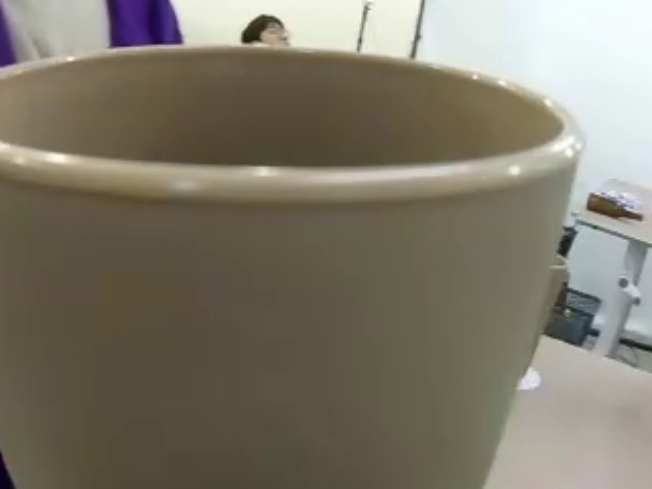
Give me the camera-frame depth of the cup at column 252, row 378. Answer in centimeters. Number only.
6.0
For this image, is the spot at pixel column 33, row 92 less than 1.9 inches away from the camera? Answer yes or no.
no
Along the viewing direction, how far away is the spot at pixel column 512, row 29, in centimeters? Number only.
333.6
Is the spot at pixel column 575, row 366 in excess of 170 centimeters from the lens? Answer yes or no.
no
